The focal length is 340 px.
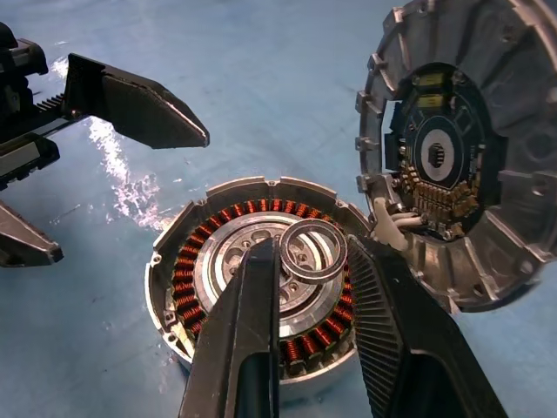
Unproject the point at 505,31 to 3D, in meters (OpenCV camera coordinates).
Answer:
(0.051, -0.039, 0.075)

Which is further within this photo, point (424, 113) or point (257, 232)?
point (257, 232)

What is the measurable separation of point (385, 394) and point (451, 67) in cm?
8.6

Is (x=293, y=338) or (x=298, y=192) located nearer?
(x=293, y=338)

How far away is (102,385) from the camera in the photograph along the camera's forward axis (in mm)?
140

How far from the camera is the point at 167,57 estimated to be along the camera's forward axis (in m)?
0.339

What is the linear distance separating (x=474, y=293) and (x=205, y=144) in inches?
4.18

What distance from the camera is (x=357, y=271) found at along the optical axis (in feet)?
0.296

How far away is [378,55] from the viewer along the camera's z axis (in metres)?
0.125

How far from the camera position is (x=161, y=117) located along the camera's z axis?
14.1 centimetres

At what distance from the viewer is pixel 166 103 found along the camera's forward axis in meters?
0.137

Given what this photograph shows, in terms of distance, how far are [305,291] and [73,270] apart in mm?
125

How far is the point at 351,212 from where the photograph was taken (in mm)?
158

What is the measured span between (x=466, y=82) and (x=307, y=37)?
1.007 feet

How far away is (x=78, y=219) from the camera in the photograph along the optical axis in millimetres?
200

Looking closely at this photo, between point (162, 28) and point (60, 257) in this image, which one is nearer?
point (60, 257)

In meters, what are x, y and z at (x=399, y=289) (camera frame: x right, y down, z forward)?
(0.027, 0.017, 0.073)
